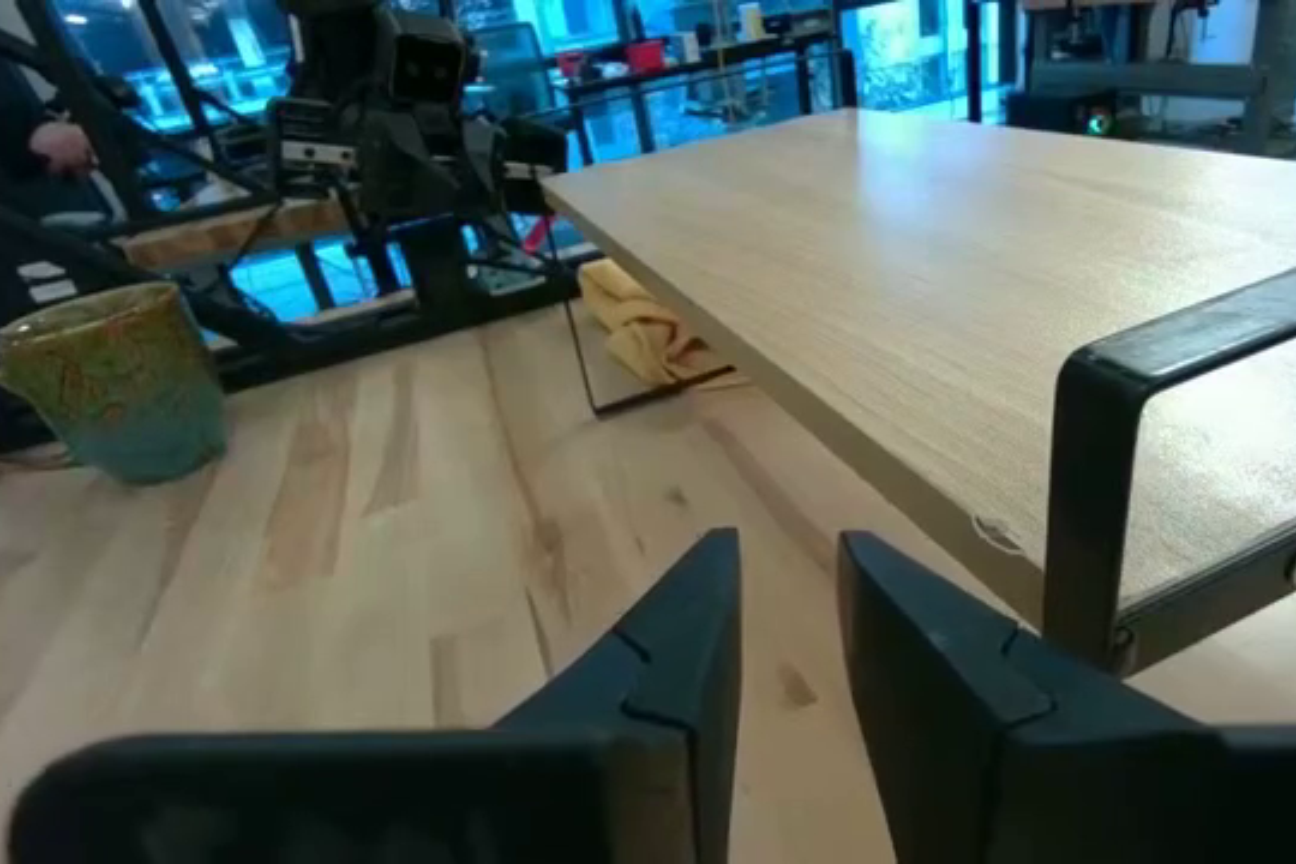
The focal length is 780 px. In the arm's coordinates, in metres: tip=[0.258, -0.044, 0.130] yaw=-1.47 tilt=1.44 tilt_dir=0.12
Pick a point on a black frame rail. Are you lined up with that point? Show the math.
Black frame rail: at (1220, 332)
Spot straight below the gripper: below the picture
Gap right in the picture ≈ 0.048 m
Gap up in the picture ≈ -0.008 m, after correcting for the viewing angle (in raw pixels, the point is above the landing spot)
Picture right, in the arm's axes = (cos(yaw), sin(yaw)) = (cos(-1.47), sin(-1.47)) = (0.101, -0.995)
Picture up, in the arm's axes = (-sin(yaw), cos(yaw)) = (0.995, 0.101)
Move = gap right × picture right + gap up × picture up = 0.048 × (0.101, -0.995) + (-0.008) × (0.995, 0.101) = (-0.003, -0.049) m
Target = tip + move = (0.258, -0.044) + (-0.003, -0.049) = (0.255, -0.093) m
Length of the move = √((-0.003)² + (-0.049)²) = 0.049 m
Lined up (within 0.02 m)? 0.049 ≥ 0.02, so no
